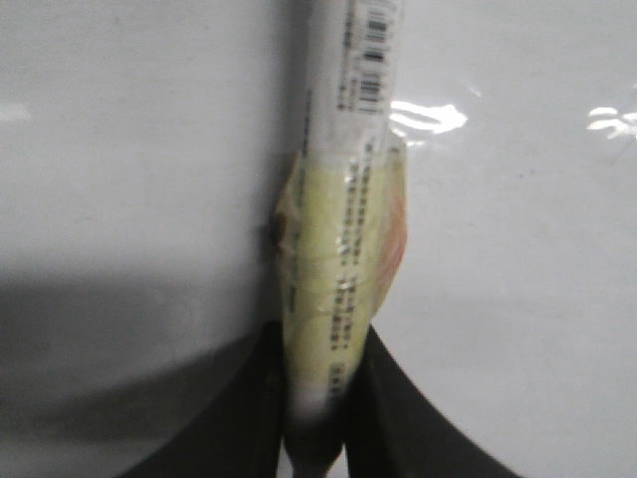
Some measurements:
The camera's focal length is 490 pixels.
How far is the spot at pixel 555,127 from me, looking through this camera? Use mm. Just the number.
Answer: 111
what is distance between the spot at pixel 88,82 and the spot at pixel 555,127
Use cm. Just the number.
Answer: 10.1
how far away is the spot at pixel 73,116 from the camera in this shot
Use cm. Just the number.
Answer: 10.1
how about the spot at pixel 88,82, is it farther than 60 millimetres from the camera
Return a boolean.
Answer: True
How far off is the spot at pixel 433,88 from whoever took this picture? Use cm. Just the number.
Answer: 10.6
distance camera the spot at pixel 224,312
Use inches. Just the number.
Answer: 4.7
